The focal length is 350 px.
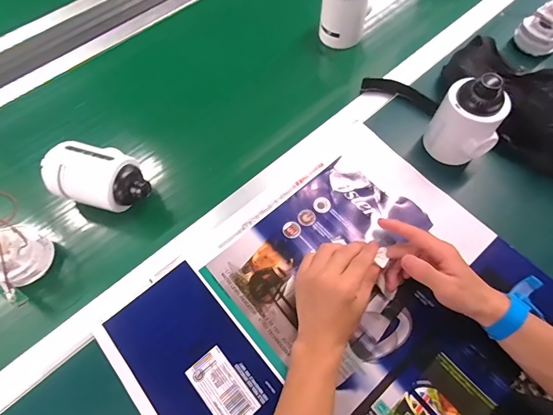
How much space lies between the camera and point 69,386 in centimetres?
40.0

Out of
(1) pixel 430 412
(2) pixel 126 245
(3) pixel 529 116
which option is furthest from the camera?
(2) pixel 126 245

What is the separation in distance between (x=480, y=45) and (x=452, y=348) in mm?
462

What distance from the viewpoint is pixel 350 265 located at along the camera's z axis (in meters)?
0.378

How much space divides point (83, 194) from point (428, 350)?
1.521 feet

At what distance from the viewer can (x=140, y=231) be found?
1.714 ft

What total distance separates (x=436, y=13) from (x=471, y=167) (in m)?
0.411

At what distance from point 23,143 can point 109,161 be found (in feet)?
1.537

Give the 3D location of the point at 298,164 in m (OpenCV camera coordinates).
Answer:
(0.035, -0.068, 0.543)

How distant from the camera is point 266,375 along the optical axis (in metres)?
0.397

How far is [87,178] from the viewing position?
1.454ft

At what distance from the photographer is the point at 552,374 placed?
13.85 inches

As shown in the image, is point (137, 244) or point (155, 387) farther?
point (137, 244)

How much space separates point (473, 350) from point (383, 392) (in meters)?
0.115

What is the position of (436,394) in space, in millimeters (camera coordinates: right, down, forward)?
(176, 205, 382)

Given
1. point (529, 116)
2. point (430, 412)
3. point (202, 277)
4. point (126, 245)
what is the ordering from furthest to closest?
point (126, 245), point (529, 116), point (202, 277), point (430, 412)

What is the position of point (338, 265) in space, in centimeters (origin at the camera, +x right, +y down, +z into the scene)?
(6.7, 6.3, 38.0)

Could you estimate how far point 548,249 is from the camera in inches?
19.48

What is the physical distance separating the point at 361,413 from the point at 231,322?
174 mm

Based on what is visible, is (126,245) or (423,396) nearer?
(423,396)

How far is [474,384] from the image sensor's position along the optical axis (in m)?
0.386

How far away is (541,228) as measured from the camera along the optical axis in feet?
1.634

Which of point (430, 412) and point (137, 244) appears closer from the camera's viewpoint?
point (430, 412)
